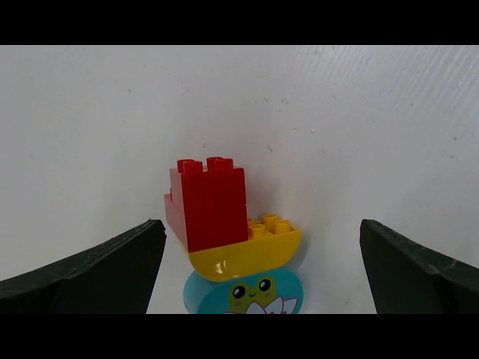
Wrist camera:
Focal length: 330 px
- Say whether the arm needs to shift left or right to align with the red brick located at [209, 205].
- left
